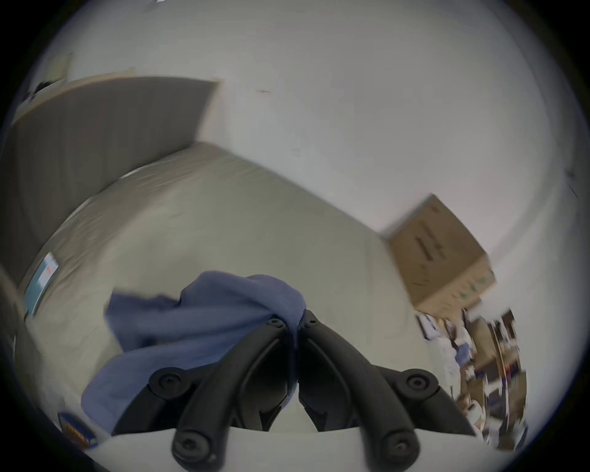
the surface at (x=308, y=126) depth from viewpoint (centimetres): 80.8
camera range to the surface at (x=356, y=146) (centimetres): 84.6
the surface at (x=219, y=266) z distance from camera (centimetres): 42.2
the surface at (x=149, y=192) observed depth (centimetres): 43.7
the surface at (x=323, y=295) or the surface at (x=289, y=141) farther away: surface at (x=289, y=141)
